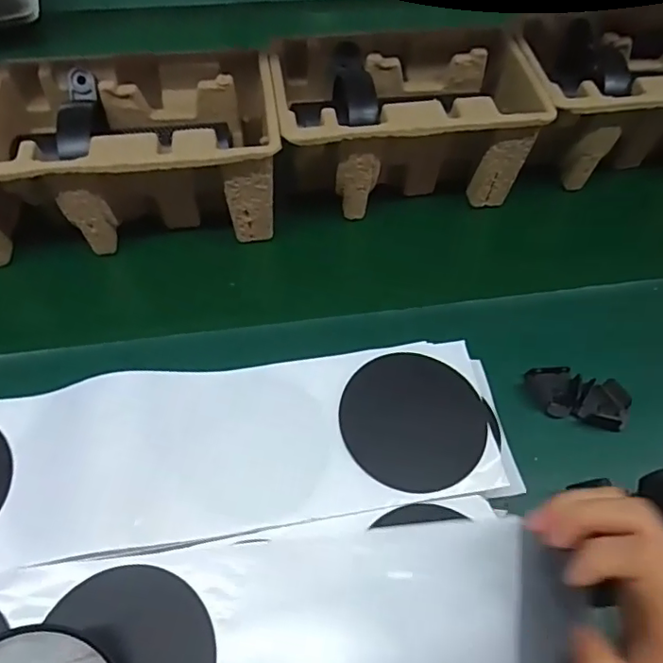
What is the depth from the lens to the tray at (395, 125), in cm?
50.9
